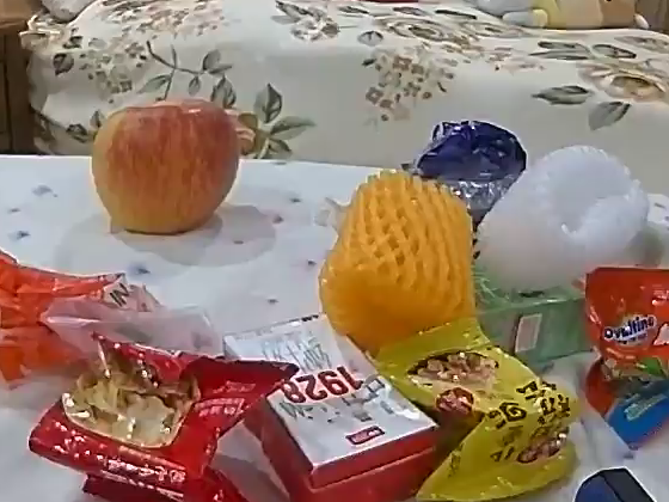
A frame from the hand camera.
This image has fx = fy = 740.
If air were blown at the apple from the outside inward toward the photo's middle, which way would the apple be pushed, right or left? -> Right.
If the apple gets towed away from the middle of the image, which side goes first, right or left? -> Left.
